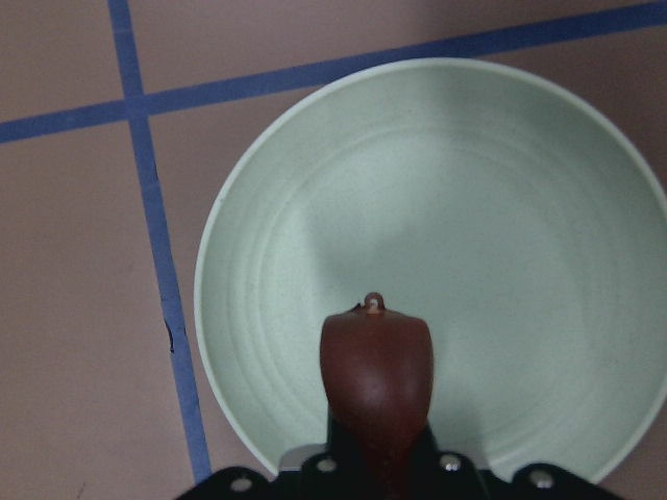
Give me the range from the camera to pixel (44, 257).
23.8 centimetres.
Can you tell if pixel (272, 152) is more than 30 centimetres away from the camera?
No.
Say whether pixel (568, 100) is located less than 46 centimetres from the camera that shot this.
Yes.
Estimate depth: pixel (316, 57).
21.5 centimetres.
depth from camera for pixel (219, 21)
21.8 centimetres.
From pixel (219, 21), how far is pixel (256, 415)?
17.9 centimetres.
